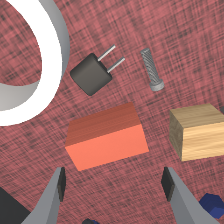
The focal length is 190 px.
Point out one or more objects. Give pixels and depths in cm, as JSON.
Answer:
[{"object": "bolt", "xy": [152, 71], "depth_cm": 16.4}, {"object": "block", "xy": [105, 137], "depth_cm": 15.6}, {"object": "plug", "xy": [93, 73], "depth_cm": 15.1}]

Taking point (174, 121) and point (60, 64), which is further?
point (174, 121)

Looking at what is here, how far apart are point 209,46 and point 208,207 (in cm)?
21.2

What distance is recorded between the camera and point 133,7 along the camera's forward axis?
0.482 ft

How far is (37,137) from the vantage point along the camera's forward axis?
0.199 meters

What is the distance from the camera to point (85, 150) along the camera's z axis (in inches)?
6.34

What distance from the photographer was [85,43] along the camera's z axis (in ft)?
0.514

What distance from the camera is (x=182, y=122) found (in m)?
0.175

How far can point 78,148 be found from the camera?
0.159 metres

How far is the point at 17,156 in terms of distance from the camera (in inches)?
8.23

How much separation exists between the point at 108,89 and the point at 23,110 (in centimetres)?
8.0

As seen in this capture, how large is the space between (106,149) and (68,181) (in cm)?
10.6

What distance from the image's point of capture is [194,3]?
0.150 metres

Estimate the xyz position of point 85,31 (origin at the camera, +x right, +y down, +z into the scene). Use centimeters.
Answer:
(-2.2, -6.5, 15.2)

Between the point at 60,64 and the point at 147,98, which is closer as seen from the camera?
the point at 60,64

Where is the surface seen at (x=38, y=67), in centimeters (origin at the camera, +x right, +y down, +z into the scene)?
(-6.5, -3.9, 16.2)

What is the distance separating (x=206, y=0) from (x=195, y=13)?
1.1cm
